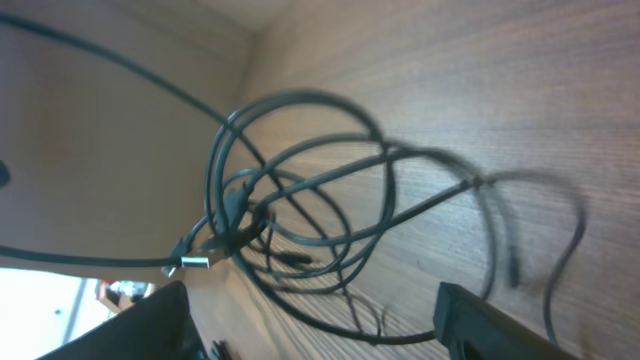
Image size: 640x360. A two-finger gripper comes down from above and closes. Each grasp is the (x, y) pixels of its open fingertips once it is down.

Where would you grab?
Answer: [[285, 318], [292, 292]]

